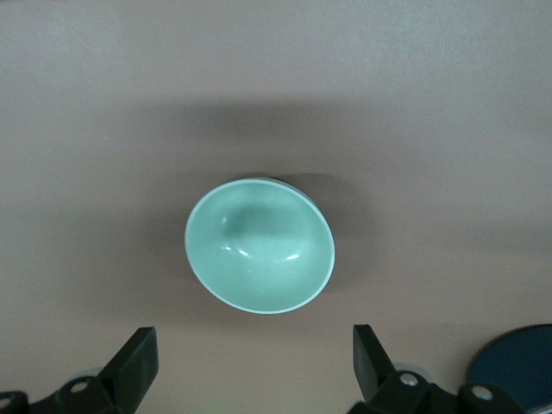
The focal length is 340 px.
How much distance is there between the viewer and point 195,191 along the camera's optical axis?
0.346 metres

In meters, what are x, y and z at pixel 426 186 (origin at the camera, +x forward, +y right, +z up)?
(0.306, 0.137, 0.020)

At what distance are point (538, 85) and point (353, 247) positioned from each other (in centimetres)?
20.6

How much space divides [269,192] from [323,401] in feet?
0.968

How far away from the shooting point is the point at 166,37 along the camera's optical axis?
29.3 cm

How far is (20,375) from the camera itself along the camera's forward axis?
20.01 inches

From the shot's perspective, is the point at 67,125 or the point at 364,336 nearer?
the point at 364,336

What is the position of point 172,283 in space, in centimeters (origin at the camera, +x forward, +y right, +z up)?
(39.6, -12.6, -8.9)

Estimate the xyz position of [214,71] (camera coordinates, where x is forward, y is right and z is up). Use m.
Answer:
(0.298, -0.057, 0.123)

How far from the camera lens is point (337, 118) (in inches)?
11.68

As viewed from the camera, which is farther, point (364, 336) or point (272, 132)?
point (272, 132)

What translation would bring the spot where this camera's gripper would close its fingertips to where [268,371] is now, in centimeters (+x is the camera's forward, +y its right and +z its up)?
(26.1, -0.1, -14.9)

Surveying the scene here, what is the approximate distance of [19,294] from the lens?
0.442 meters

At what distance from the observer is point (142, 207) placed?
36.3cm

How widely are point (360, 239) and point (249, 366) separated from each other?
0.750 feet

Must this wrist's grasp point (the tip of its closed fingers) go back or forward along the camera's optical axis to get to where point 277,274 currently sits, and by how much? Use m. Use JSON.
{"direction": "forward", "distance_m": 0.181}

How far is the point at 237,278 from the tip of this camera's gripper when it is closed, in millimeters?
181

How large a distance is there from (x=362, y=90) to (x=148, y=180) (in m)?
0.229

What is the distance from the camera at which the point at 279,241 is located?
34.2cm

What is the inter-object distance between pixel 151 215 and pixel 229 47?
0.629 ft

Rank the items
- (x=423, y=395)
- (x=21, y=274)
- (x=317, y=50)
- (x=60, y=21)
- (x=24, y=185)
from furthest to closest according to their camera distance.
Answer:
(x=21, y=274)
(x=24, y=185)
(x=60, y=21)
(x=317, y=50)
(x=423, y=395)

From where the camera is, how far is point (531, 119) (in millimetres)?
273

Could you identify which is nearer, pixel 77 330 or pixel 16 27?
pixel 16 27

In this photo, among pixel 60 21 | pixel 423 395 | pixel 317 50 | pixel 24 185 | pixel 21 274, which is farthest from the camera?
pixel 21 274

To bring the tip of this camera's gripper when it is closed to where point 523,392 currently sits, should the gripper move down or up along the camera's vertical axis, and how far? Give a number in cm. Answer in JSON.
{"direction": "down", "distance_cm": 10.3}

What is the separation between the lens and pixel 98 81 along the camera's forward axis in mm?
318

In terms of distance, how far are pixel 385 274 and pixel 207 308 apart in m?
0.210
